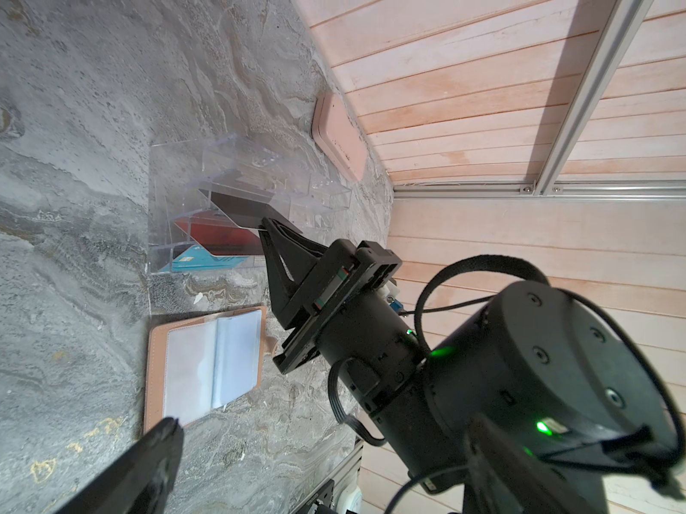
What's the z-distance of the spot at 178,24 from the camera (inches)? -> 9.6
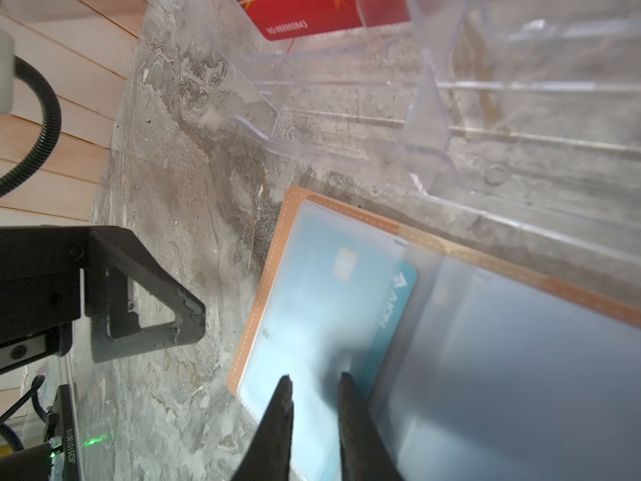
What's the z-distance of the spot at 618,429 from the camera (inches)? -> 2.5
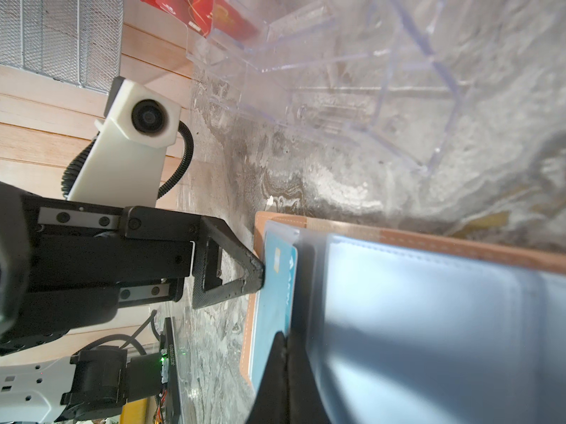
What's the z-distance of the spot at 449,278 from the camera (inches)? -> 2.5
